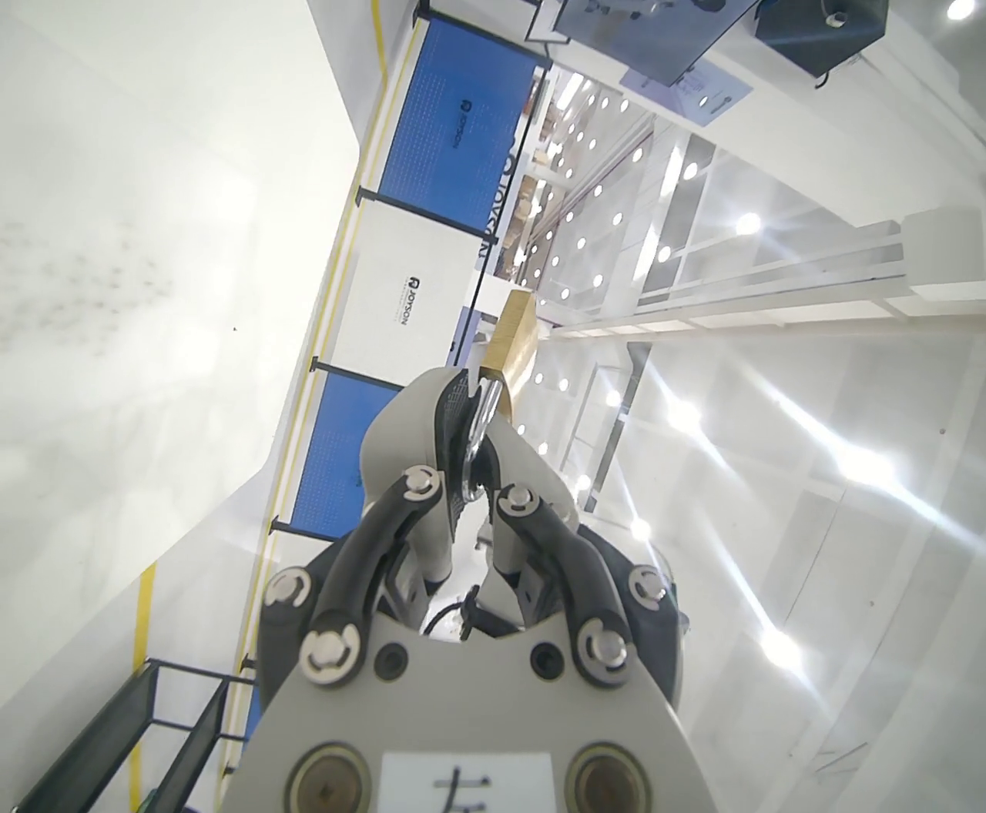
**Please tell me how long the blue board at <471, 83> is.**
4.9 ft.

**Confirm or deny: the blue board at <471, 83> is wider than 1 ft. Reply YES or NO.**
YES.

